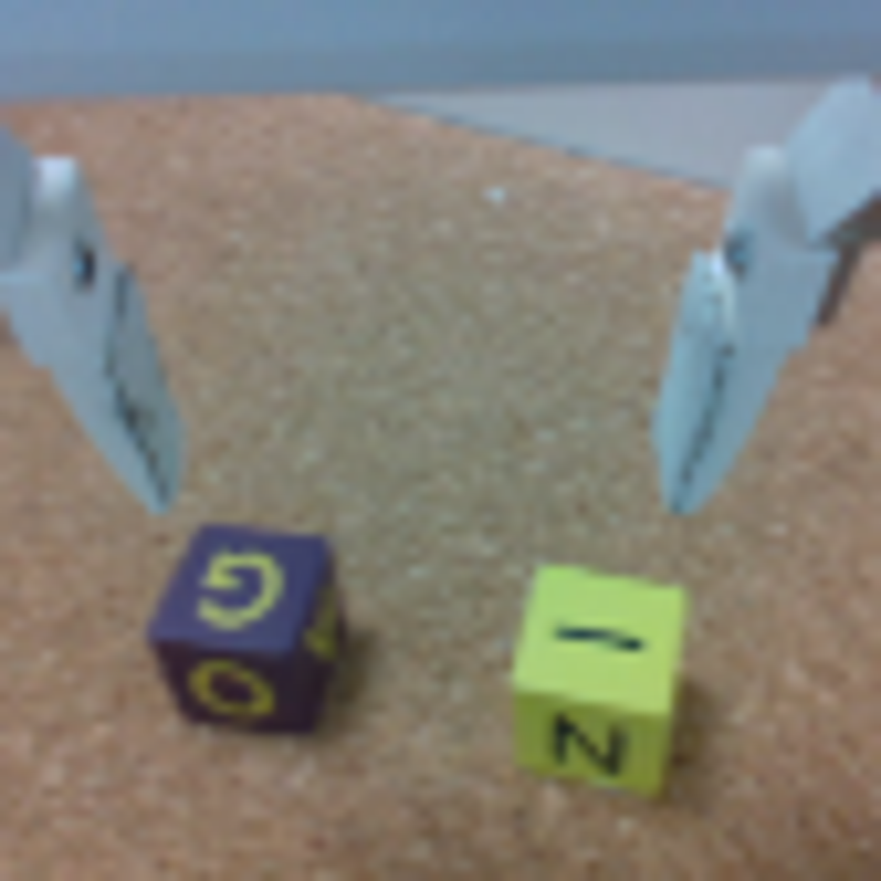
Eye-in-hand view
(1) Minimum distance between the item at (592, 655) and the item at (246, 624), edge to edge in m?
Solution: about 0.05 meters
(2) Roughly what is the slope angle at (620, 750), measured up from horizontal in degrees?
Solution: about 86°
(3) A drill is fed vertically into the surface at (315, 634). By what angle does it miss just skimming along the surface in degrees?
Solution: about 1°
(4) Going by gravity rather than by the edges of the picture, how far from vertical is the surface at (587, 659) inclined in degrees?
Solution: about 89°
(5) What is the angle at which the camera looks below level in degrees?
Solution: about 47°
